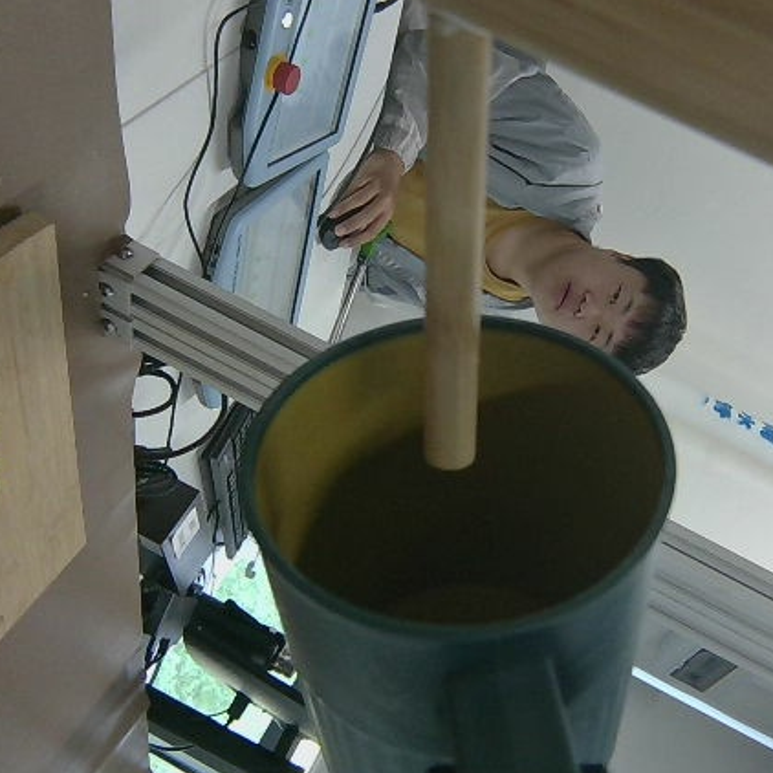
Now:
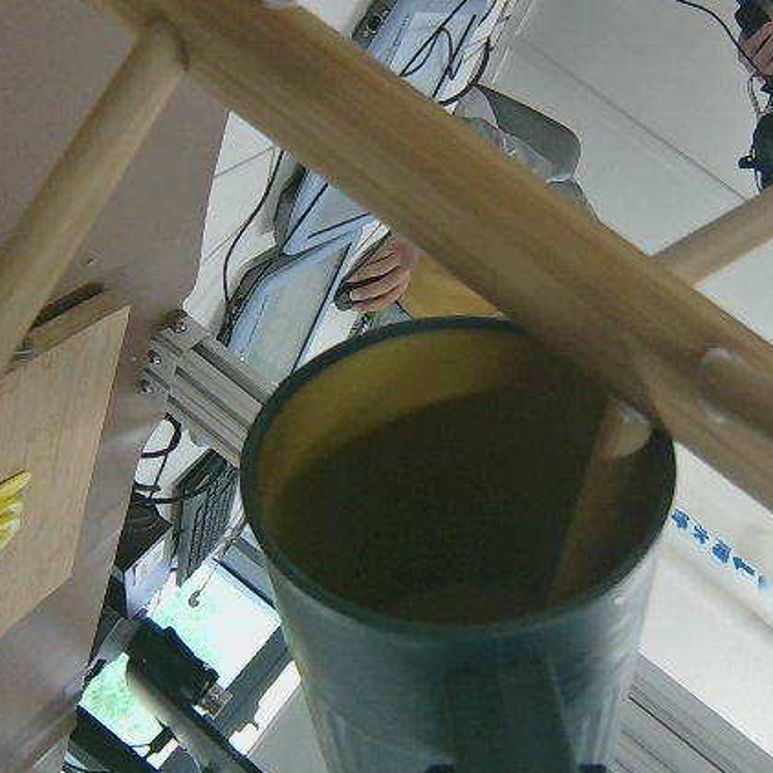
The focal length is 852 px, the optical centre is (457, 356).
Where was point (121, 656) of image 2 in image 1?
[182, 632]
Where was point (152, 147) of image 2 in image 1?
[27, 35]
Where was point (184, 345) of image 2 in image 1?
[133, 270]
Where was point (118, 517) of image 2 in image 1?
[126, 478]
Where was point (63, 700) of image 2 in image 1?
[127, 680]
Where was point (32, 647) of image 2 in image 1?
[72, 625]
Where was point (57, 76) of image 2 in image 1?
out of view
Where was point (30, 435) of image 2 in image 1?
out of view
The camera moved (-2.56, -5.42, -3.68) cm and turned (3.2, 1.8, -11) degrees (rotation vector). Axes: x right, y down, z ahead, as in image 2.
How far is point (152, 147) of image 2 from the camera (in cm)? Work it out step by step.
In image 1: (27, 35)
Lens distortion: small
Corrected for the turn = (27, 35) rotated by (-3.2, -1.8, 11) degrees = (68, 6)
Parallax in y = 6 - 147 = -141 px
Pixels from centre = 6 - 356 = -350 px
Depth = (focal length * move down - pixels from centre * move ahead) / parallax = (852 * (-5.42) - (-350) * (-3.68)) / (-141) = (-4617.84 - 1288) / (-141) = -5905.84 / (-141) = 41.9 cm
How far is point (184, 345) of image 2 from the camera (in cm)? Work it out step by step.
In image 1: (133, 270)
Lens distortion: small
Corrected for the turn = (133, 270) rotated by (-3.2, -1.8, 11) degrees = (122, 254)
Parallax in y = 254 - 345 = -91 px
Pixels from centre = 254 - 356 = -102 px
Depth = (focal length * move down - pixels from centre * move ahead) / parallax = (852 * (-5.42) - (-102) * (-3.68)) / (-91) = (-4617.84 - 375.36) / (-91) = -4993.2 / (-91) = 54.9 cm
